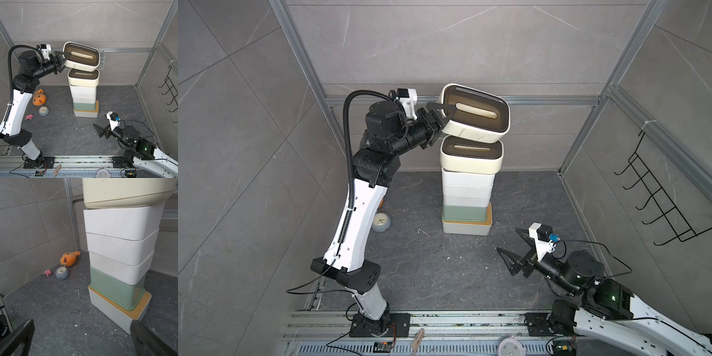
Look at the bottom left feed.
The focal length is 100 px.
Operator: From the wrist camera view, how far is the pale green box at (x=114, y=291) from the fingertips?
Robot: 10.5 inches
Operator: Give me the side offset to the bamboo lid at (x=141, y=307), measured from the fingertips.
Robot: 7.4 inches to the right
